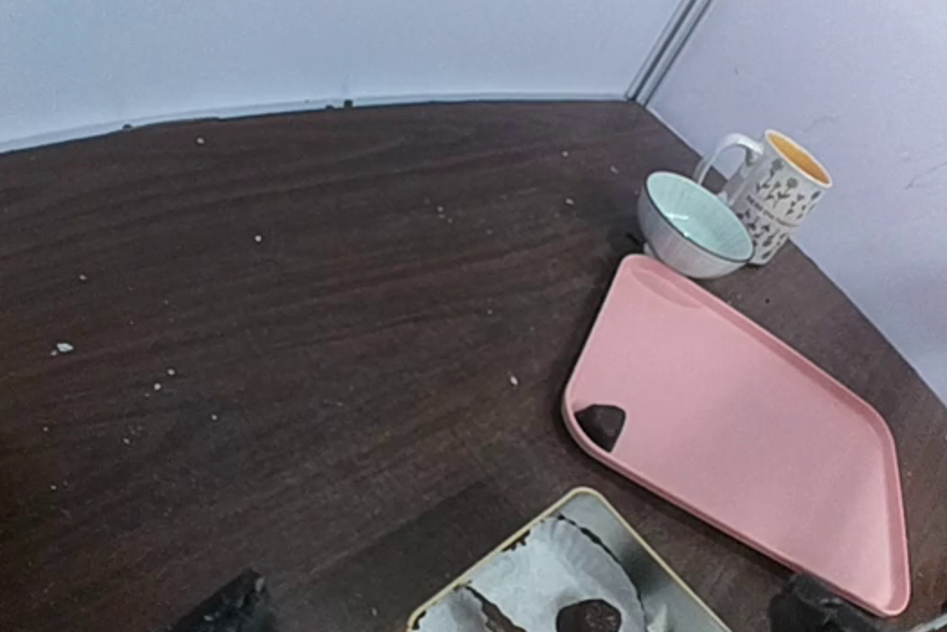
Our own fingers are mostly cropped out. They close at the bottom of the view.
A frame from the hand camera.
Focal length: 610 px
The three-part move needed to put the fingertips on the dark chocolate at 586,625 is 3 cm right, 15 cm down and 10 cm forward.
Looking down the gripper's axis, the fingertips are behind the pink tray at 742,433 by 27 cm.
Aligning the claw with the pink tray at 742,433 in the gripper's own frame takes 16 cm right and 17 cm down.
